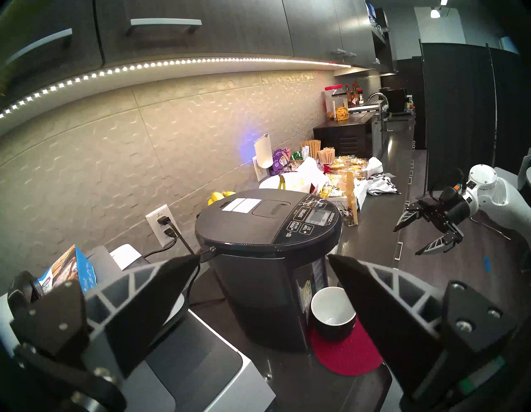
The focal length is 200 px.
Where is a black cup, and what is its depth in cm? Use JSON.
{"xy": [332, 311], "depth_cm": 44.9}
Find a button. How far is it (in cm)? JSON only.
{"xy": [307, 229], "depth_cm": 30.6}
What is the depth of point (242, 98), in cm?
82.7
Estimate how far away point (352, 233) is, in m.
0.759
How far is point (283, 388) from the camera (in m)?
0.367
